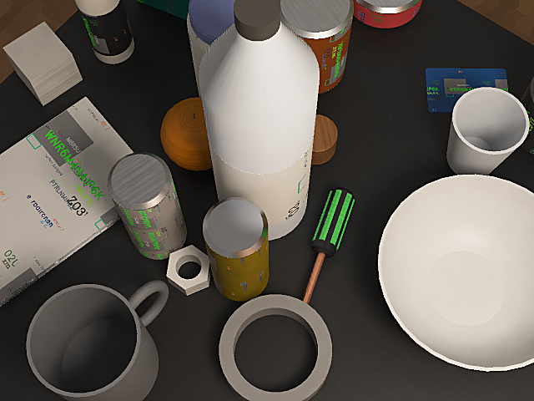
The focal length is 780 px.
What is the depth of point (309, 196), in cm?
78.3
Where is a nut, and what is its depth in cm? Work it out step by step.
Pixel: (183, 258)
Edge pixels: (180, 249), (197, 291)
Apparent span = √((197 - 180)² + (291 - 249)²) = 45 px
Actual span ≈ 4.2 cm
Distance from the camera = focal length × actual span / apparent span = 780 × 4.2 / 45 = 72.8 cm
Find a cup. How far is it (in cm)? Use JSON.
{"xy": [485, 130], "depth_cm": 79.0}
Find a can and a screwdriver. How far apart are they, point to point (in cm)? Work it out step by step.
Can: pixel (148, 204), depth ≈ 63.8 cm
Screwdriver: pixel (329, 231), depth ≈ 74.3 cm
Gap in the image plane ≈ 15.9 cm
Depth gap = 74.3 - 63.8 = 10.5 cm
Total distance = √(gap in the image plane² + depth gap²) = √(15.9² + 10.5²) = 19.1 cm
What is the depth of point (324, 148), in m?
0.769
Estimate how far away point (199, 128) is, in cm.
74.1
